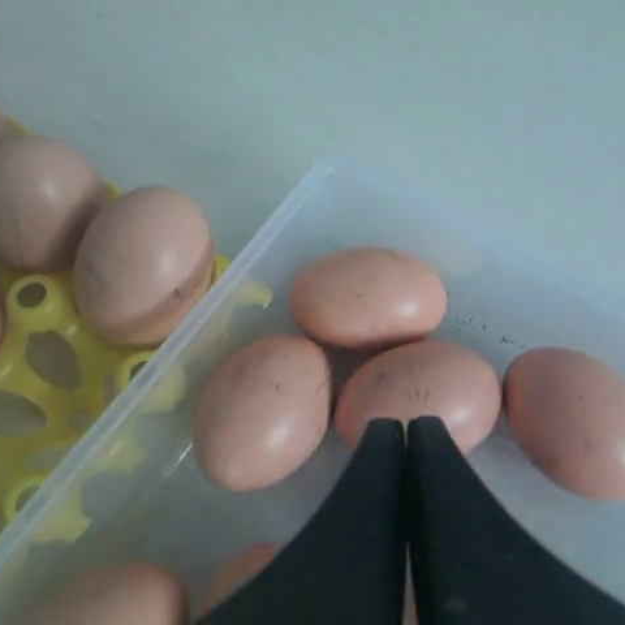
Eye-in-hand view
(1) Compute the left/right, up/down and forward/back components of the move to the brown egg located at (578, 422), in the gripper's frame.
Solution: 0.057 metres right; 0.038 metres down; 0.074 metres forward.
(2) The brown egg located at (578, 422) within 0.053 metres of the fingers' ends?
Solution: No.
